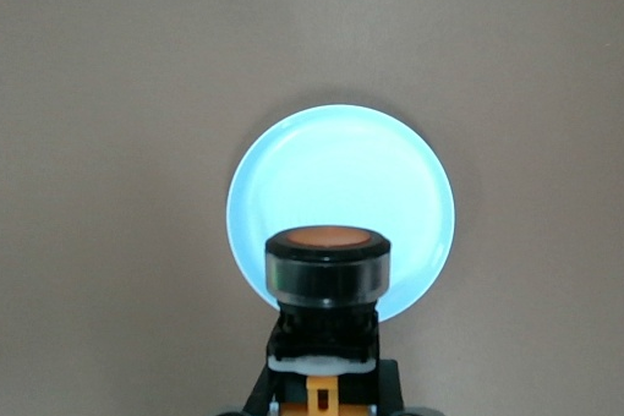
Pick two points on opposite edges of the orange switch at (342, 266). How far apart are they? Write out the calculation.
Real span ≈ 3.3 cm
Opposite edges: (266, 268), (389, 265)
Span in the image = sqrt((389 - 266)^2 + (268 - 265)^2) = 123 px
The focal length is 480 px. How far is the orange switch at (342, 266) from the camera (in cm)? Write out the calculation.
Depth = focal length * real span / span in the image = 480 * 3.3 / 123 = 12.9 cm
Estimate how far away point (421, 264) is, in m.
0.404
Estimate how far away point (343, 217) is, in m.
0.401
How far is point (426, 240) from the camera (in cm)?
40.2
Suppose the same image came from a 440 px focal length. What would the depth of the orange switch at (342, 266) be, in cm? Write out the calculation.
Depth = focal length * real span / span in the image = 440 * 3.3 / 123 = 11.8 cm
